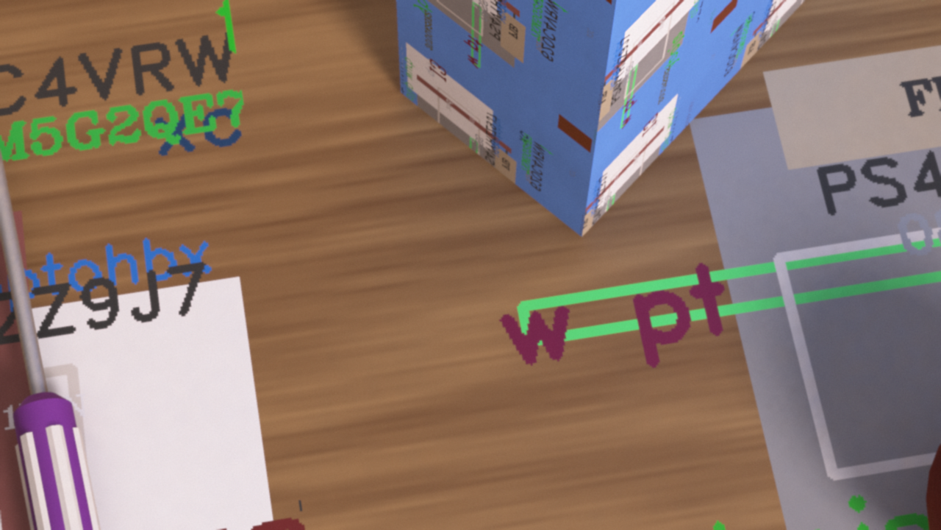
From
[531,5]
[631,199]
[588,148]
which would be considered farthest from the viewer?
[631,199]

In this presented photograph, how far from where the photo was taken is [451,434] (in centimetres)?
48.1

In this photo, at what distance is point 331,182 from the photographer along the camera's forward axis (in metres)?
0.507

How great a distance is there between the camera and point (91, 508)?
0.463m

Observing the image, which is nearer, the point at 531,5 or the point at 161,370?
the point at 531,5

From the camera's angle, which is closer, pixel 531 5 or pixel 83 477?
pixel 531 5

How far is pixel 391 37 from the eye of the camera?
523 millimetres

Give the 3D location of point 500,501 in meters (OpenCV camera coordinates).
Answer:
(0.007, 0.055, 0.475)

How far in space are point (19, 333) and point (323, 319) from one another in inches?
2.84

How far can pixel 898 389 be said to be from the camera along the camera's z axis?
0.487 metres

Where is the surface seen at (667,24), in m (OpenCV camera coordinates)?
(0.042, -0.052, 0.437)

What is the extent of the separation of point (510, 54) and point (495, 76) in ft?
0.052

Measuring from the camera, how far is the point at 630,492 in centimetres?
47.6

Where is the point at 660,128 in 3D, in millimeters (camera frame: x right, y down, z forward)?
(46, -33, 493)

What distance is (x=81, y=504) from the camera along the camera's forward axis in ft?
1.514

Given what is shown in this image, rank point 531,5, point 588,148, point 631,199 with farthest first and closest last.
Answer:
point 631,199, point 588,148, point 531,5

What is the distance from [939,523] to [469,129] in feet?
0.487

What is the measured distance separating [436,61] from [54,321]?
0.112 metres

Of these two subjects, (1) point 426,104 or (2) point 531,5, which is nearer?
(2) point 531,5

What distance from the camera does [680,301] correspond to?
0.495 metres

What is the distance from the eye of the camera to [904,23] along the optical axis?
1.726 ft

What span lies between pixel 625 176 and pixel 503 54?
0.192 ft

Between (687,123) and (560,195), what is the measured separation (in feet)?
0.141
